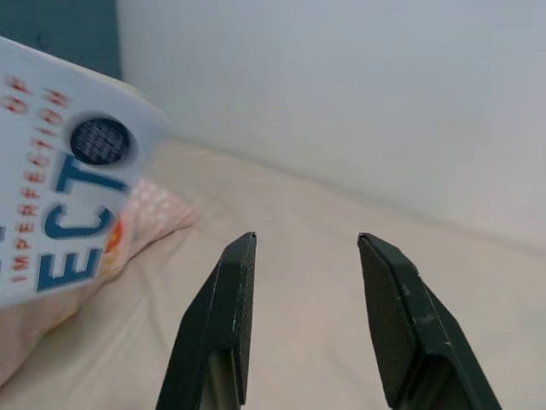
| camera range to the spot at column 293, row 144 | 0.859 m |
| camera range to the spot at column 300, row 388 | 0.429 m |
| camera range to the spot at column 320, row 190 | 0.846 m |
